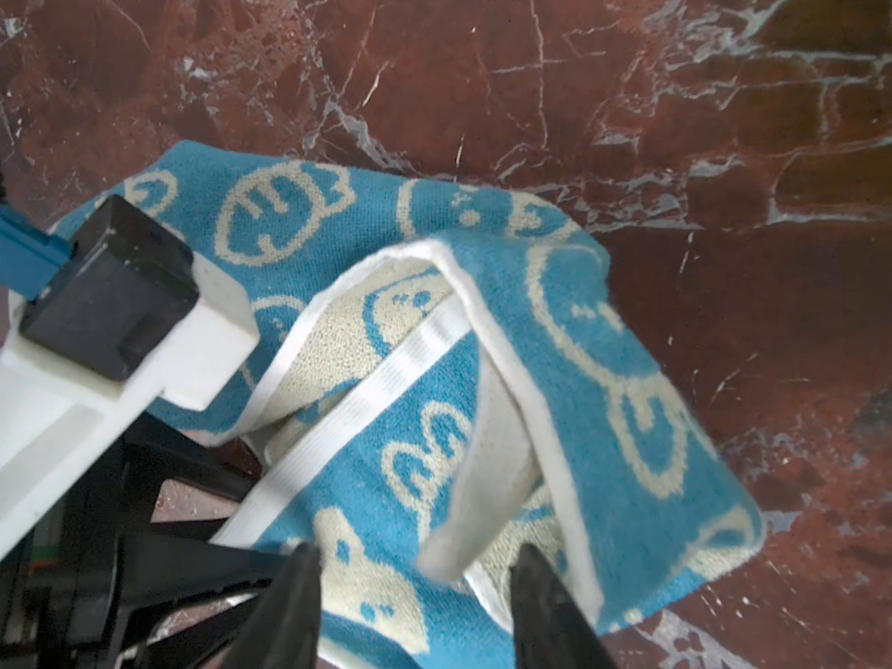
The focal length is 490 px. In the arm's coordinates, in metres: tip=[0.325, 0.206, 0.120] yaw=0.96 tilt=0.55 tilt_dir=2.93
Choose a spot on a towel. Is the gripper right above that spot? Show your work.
Towel: at (458, 414)
Going straight down, the gripper lands at: (459, 442)
Error right in the image ≈ 0.000 m
Error up in the image ≈ 0.009 m
Image right, in the arm's axes = (cos(yaw), sin(yaw)) = (cos(0.96), sin(0.96)) = (0.574, 0.819)
Image up, in the arm's axes = (-sin(yaw), cos(yaw)) = (-0.819, 0.574)
Move = error right * image right + error up * image up = 0.000 * (0.574, 0.819) + 0.009 * (-0.819, 0.574) = (-0.007, 0.005) m
New position = tip + move = (0.325, 0.206) + (-0.007, 0.005) = (0.318, 0.211) m
Length of the move = sqrt((-0.007)^2 + 0.005^2) = 0.009 m
Lined up (within 0.02 m)? 0.009 < 0.02, so yes
